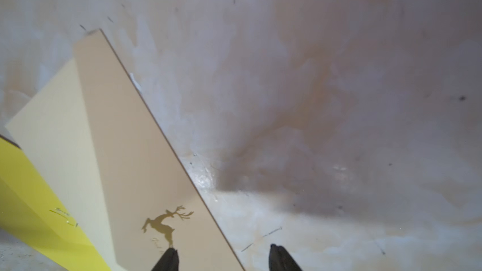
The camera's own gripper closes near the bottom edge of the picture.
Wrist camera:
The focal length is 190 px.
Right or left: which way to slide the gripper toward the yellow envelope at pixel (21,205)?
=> left
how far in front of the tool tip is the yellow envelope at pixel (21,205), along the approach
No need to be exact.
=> around 3 inches
